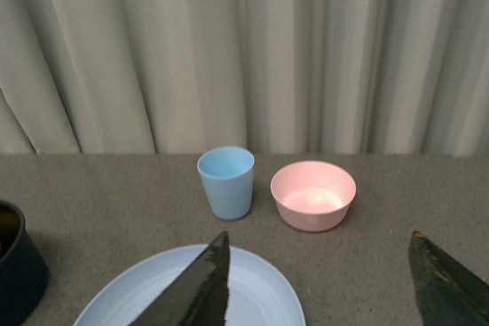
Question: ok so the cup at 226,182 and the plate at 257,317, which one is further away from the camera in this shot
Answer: the cup

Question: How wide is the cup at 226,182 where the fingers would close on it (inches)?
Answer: 2.6 in

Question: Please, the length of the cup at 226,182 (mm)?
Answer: 105 mm

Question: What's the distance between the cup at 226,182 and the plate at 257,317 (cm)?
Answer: 16.9 cm

